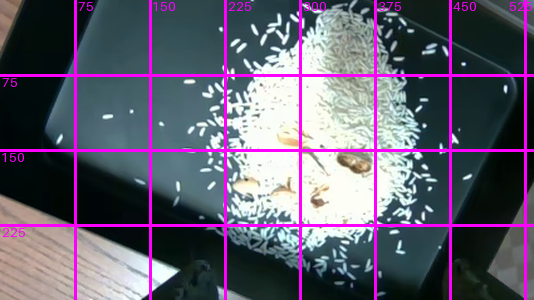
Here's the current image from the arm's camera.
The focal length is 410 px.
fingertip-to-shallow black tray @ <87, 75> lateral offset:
13.9 centimeters to the left
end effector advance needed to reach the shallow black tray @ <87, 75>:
15.6 centimeters
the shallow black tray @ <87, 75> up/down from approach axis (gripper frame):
0.1 centimeters up
